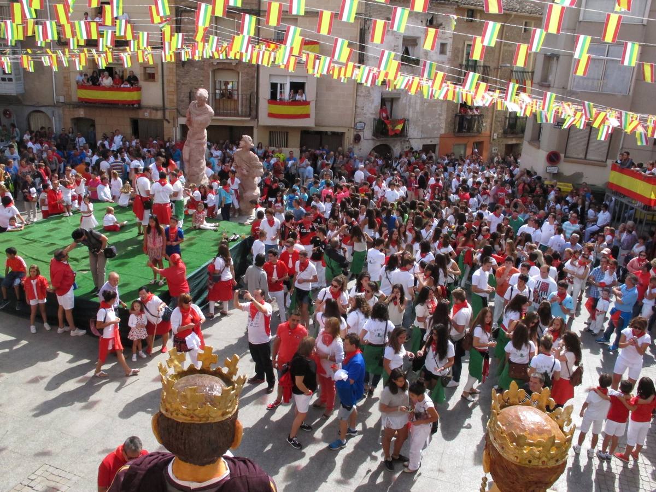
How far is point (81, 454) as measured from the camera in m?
6.59

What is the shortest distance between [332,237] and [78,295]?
4.70 m

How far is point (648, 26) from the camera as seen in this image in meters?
18.8

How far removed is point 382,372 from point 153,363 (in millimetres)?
3507

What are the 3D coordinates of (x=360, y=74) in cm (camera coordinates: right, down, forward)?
(73, -385, 1293)

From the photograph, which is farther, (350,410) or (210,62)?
(210,62)

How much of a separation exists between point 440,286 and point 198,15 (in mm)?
6028

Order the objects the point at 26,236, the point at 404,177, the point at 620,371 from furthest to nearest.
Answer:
the point at 404,177
the point at 26,236
the point at 620,371

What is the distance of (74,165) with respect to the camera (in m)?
20.3

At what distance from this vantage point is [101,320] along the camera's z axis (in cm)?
820

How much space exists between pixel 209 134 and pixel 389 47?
30.9ft

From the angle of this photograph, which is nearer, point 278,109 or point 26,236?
point 26,236

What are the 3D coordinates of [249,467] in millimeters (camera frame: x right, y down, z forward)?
(-370, 1042, 2719)

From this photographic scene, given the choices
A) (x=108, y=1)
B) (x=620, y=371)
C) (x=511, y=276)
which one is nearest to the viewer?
(x=620, y=371)

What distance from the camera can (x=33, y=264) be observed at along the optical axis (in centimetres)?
1080

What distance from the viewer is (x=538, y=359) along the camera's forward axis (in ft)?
22.9

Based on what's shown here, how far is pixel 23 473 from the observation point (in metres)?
6.25

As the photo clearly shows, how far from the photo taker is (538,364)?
6965mm

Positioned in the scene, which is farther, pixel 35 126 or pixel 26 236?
pixel 35 126

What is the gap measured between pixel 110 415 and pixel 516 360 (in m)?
5.20

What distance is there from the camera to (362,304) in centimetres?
788

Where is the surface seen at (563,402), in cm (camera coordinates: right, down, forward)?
(291, 193, 711)

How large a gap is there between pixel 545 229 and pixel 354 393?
753cm
